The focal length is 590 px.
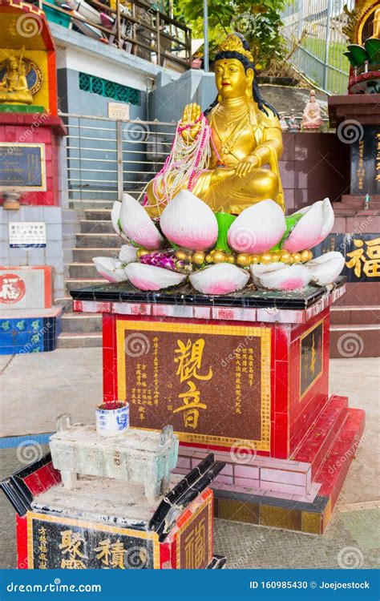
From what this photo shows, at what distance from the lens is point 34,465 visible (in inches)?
94.1

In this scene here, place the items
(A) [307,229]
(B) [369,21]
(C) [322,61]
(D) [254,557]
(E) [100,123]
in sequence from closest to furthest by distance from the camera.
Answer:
(D) [254,557] < (A) [307,229] < (B) [369,21] < (E) [100,123] < (C) [322,61]

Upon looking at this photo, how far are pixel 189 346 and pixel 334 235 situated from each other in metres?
4.48

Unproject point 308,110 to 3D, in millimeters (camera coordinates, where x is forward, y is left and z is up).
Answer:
(10664, -2143, 3436)

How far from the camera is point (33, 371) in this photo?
623cm

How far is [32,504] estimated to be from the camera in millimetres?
2246

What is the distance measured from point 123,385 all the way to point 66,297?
4.61 meters

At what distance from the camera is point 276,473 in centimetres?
302

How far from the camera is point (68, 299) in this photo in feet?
25.4

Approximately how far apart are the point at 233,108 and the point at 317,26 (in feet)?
51.4

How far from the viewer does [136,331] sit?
3322 millimetres

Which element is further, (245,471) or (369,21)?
(369,21)

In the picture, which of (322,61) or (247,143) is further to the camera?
(322,61)

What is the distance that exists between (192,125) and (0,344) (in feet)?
14.0

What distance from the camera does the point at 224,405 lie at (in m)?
3.19

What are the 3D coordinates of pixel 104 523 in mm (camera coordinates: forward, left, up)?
(2139, 310, -811)

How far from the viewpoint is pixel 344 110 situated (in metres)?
8.28

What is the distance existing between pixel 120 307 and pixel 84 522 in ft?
4.48

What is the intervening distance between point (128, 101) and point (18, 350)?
7.25 metres

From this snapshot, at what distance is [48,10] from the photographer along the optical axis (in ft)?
35.2

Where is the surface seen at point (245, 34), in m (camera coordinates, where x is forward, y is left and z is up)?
(13.94, -1.32, 6.31)

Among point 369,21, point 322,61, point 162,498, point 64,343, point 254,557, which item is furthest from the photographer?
point 322,61
